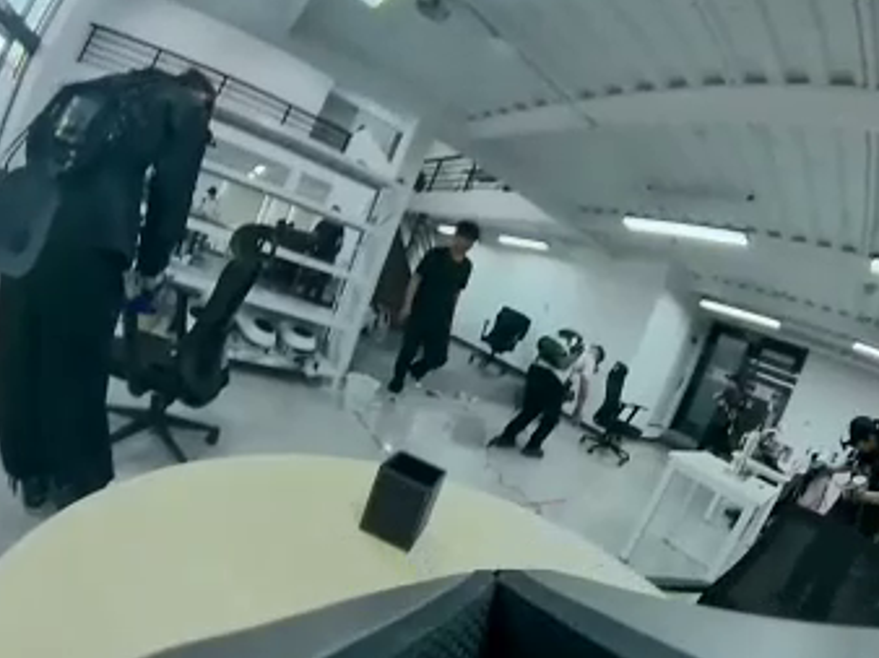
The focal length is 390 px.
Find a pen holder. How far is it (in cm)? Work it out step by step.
Pixel: (404, 498)
Edge pixels: (373, 485), (431, 514)
Span in pixels = sqrt((431 - 373)**2 + (514 - 485)**2) = 65 px
Actual span ~ 9.6 cm
Depth = focal length * actual span / span in pixels = 390 * 9.6 / 65 = 57.6 cm
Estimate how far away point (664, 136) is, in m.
2.545
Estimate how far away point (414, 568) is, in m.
0.528
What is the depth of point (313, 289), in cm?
560.0
